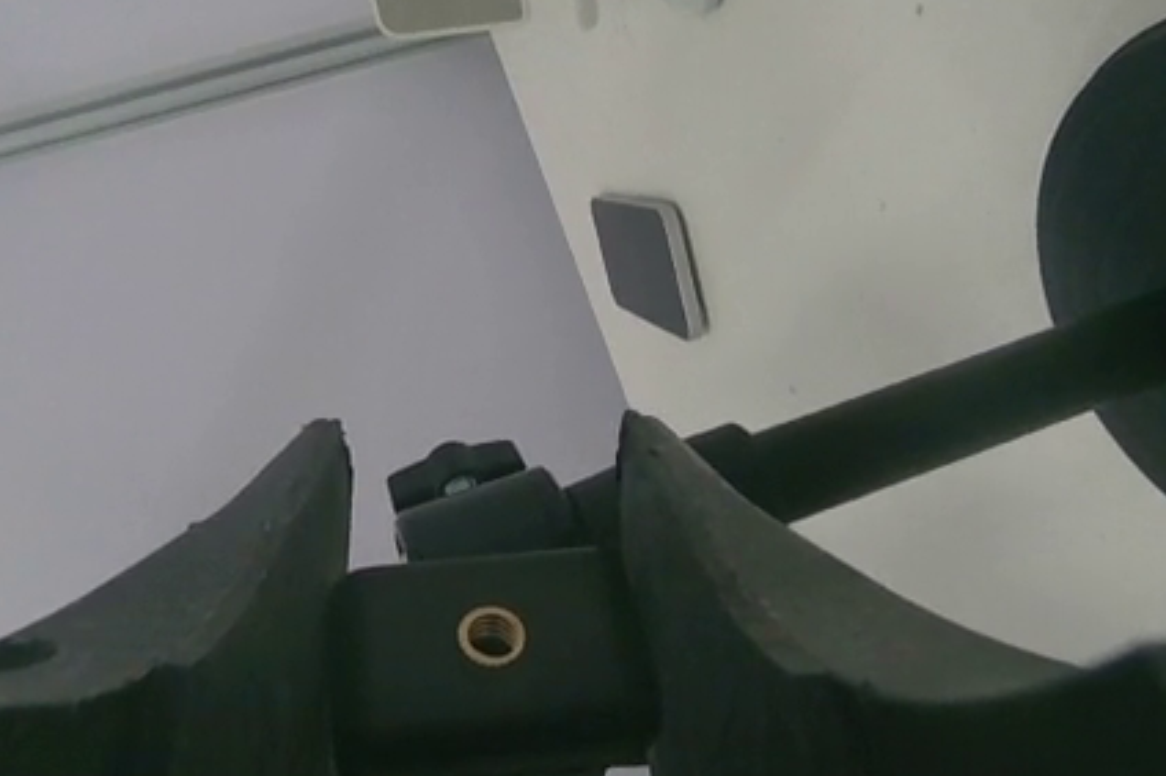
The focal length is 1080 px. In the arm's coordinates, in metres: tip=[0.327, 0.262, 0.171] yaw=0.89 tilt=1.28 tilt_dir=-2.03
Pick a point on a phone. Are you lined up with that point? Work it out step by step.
Phone: pixel (644, 240)
Spot straight below the gripper: right of the image
Gap right in the image ≈ -0.210 m
Gap up in the image ≈ -0.360 m
Image right, in the arm's axes = (cos(yaw), sin(yaw)) = (cos(0.89), sin(0.89)) = (0.629, 0.777)
Image up, in the arm's axes = (-sin(yaw), cos(yaw)) = (-0.777, 0.629)
Move = gap right × image right + gap up × image up = -0.210 × (0.629, 0.777) + (-0.360) × (-0.777, 0.629) = (0.148, -0.390) m
Target = tip + move = (0.327, 0.262) + (0.148, -0.390) = (0.475, -0.128) m
Length of the move = √(0.148² + (-0.390)²) = 0.417 m
Lined up (within 0.02 m)? 0.417 ≥ 0.02, so no
